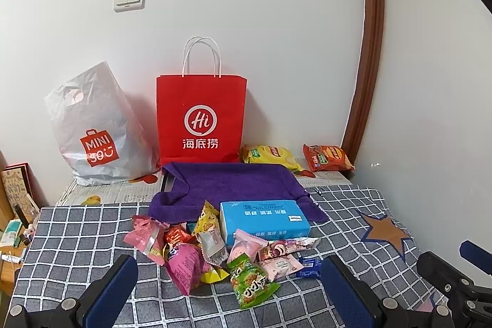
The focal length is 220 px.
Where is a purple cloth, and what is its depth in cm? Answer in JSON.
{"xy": [230, 183], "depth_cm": 57.9}
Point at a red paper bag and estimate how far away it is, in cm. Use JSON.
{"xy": [200, 121], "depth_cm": 55.1}
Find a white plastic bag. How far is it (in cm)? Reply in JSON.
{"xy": [96, 132], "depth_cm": 45.0}
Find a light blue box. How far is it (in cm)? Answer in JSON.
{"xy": [264, 219], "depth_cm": 38.3}
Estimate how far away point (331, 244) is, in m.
0.415
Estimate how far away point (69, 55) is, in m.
0.422
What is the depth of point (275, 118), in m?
0.697
